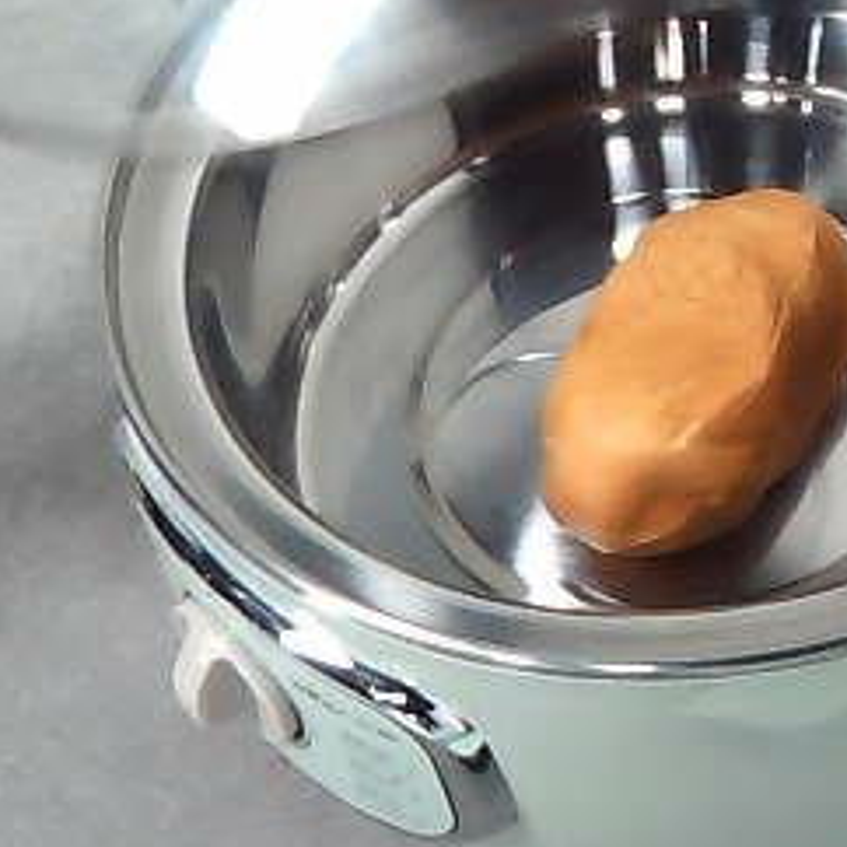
Q1. Ignore everything else; how wide is the orange-brown potato in mm?
A1. Maybe 56mm.

Q2. The orange-brown potato length in mm?
A2. close to 89mm

Q3. Can you tell how far the orange-brown potato is from the camera in mm?
A3. It's roughly 333mm from the lens.

